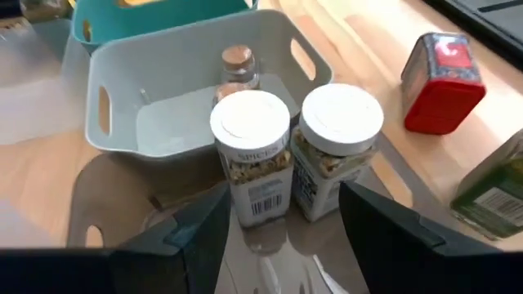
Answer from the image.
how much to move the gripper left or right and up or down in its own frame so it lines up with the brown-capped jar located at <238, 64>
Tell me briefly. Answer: Go 33 millimeters left and 39 millimeters up.
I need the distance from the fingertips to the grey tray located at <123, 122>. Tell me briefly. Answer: 216 millimeters in a straight line.
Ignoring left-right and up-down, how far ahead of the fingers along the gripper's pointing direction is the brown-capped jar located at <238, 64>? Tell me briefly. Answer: Around 173 millimeters to go.
